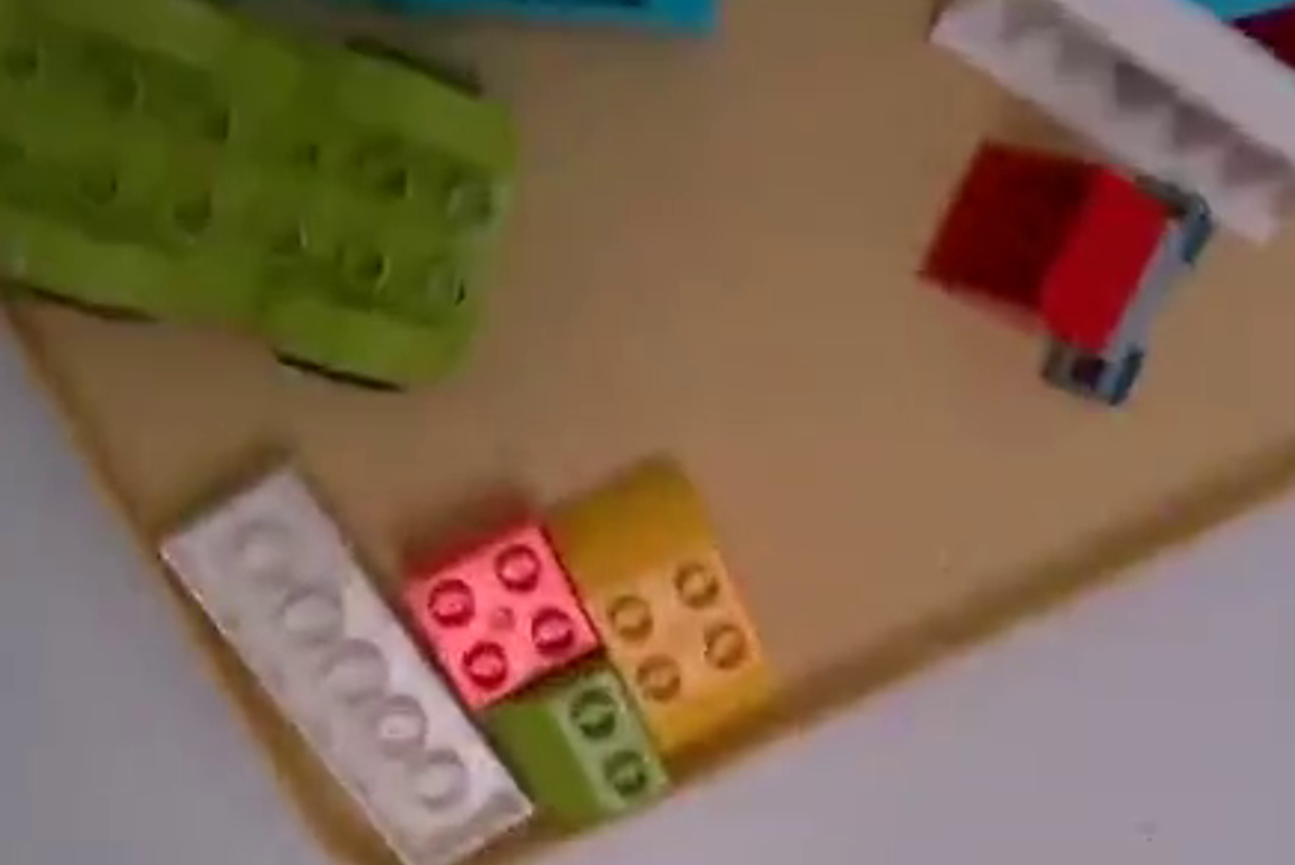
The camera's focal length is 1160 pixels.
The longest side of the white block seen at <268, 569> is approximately 0.099 m.
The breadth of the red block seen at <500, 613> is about 0.033 m.
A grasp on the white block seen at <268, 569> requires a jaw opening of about 0.033 m.
